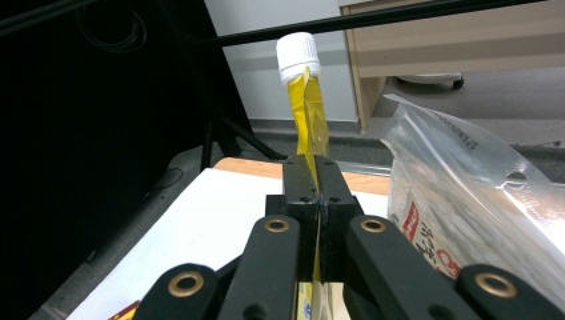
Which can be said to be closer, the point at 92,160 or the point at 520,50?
the point at 520,50

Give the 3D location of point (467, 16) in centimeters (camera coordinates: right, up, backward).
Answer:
(71.3, 55.0, -110.5)

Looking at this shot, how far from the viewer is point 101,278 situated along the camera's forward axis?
4.355 ft

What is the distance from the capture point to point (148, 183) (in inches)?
62.57

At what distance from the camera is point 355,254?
0.067 m

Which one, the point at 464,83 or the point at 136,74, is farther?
the point at 464,83

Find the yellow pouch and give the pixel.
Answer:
(307, 114)

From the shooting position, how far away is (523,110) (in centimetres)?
140.3

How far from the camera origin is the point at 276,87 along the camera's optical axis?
5.476 feet

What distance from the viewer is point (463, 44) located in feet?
3.831

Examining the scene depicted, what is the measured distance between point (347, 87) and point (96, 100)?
1178mm

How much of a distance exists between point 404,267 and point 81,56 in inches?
58.10

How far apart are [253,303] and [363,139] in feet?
5.294

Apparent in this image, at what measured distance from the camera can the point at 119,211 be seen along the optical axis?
4.814 feet

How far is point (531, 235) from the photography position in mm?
148

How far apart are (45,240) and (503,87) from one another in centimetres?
234.9

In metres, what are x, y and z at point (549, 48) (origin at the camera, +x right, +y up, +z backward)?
(0.982, 0.407, -1.057)

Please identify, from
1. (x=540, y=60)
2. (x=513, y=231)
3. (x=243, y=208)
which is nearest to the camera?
(x=513, y=231)
